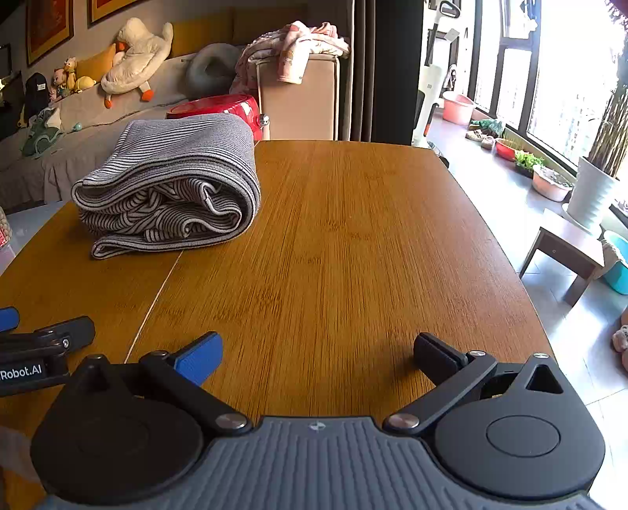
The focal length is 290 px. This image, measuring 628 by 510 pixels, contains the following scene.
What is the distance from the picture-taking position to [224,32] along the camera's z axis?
1.16 m

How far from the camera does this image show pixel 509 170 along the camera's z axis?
1847 millimetres

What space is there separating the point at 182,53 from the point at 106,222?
1.64 m

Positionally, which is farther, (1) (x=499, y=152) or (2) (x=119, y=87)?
(1) (x=499, y=152)

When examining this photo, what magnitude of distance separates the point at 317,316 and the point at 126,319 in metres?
0.13

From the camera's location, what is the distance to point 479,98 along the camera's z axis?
2862mm

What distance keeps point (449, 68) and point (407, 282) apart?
407.1 centimetres

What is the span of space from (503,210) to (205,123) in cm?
162.0

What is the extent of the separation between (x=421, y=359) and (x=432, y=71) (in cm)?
176.1

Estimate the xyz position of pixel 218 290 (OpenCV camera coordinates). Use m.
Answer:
(-0.066, 0.016, 0.189)

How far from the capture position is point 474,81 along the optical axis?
283.8 centimetres

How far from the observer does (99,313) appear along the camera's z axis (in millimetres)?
168

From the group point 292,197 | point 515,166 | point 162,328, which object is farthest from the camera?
point 515,166

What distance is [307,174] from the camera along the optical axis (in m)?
0.32

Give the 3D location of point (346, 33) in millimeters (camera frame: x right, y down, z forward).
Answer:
(105, -832, 791)

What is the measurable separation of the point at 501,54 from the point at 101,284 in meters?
3.79

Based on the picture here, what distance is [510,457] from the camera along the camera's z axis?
0.04m

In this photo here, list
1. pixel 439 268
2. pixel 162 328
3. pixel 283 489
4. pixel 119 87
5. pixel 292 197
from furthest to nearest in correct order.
1. pixel 119 87
2. pixel 292 197
3. pixel 439 268
4. pixel 162 328
5. pixel 283 489

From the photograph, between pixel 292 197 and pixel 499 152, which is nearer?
pixel 292 197

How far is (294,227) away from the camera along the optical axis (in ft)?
0.80

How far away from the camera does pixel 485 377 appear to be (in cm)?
7.2

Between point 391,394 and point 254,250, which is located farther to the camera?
point 254,250

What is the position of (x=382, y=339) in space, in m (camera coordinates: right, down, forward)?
(0.037, 0.042, 0.161)
